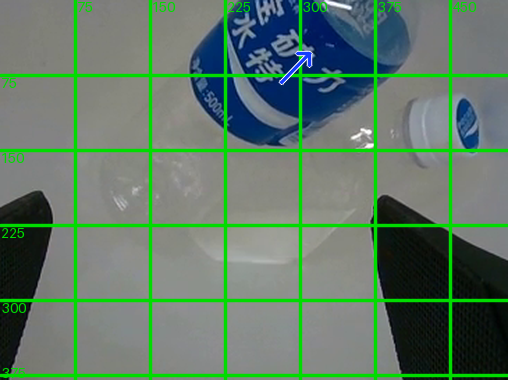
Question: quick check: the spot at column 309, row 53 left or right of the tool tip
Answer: right

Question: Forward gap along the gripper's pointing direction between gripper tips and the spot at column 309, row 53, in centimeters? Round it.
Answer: 8 centimetres

